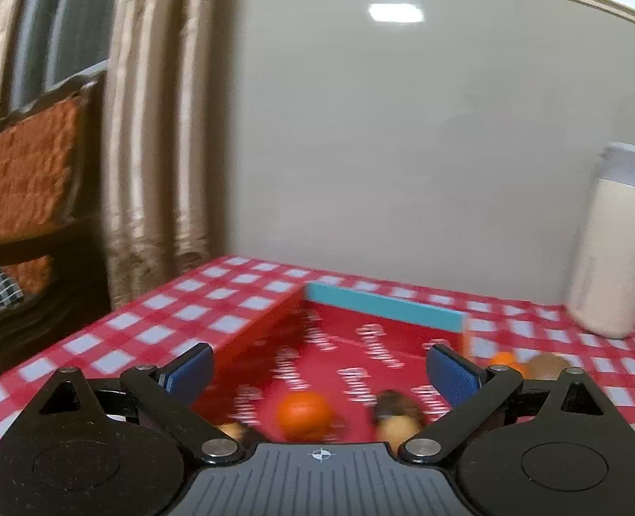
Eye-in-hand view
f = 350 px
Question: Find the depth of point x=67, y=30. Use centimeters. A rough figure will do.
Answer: 90 cm.

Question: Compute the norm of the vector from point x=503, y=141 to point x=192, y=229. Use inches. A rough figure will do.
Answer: 22 in.

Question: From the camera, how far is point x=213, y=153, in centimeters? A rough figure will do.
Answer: 64 cm.

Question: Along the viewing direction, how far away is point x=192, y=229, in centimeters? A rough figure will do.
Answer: 60 cm.

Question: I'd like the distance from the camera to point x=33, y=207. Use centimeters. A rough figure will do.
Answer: 61 cm.

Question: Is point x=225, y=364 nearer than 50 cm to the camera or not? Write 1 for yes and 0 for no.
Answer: 1

